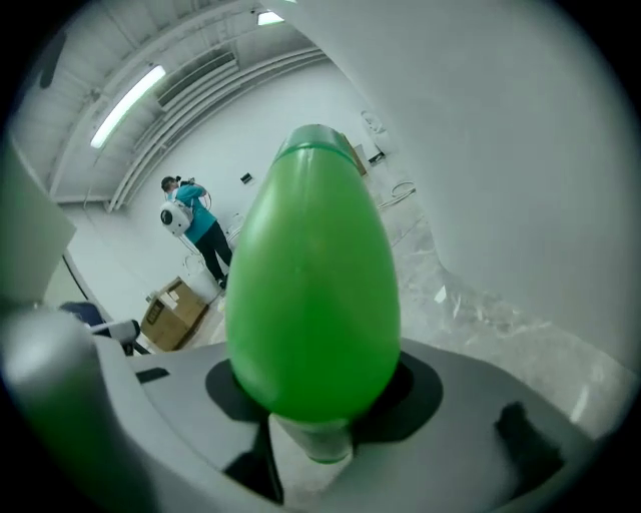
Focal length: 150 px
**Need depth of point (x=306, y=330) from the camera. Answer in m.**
~0.087 m

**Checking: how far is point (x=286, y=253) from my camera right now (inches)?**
~3.5 in

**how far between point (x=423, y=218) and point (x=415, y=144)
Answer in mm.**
~321 mm

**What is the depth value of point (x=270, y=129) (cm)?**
~212.9 cm

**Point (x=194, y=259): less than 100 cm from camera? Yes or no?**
no

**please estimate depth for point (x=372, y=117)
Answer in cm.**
~239.5 cm

